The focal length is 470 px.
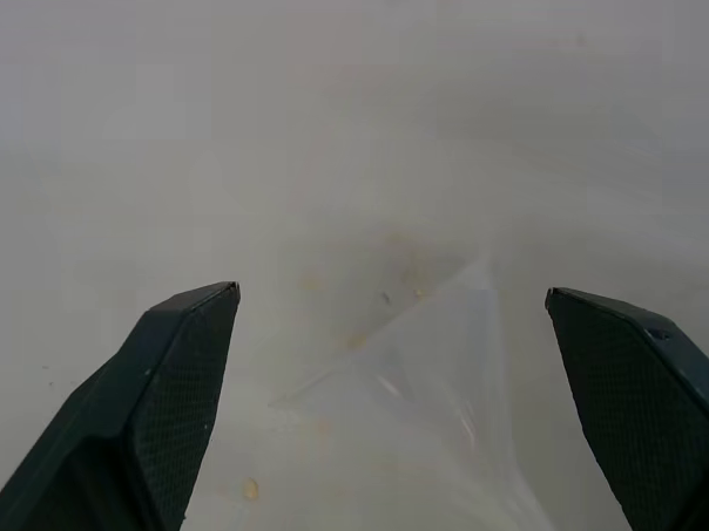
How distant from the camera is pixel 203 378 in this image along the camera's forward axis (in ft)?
0.259

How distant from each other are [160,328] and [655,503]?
7.7cm

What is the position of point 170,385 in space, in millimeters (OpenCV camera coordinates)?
(-26, 17, 66)

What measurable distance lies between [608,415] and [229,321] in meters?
0.073

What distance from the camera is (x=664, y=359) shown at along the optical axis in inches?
2.59

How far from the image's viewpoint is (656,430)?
0.066 m

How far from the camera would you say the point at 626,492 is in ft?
0.234

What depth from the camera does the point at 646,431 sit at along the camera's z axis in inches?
2.66

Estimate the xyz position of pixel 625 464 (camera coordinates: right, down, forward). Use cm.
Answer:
(4.3, 3.2, 7.2)

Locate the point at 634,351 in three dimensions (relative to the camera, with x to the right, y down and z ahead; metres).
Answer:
(0.044, 0.014, 0.072)

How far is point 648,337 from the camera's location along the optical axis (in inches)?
2.76

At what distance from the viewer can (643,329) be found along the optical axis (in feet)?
0.235

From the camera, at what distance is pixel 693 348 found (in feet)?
0.222

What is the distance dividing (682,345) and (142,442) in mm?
78

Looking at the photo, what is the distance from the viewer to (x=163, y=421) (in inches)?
2.53
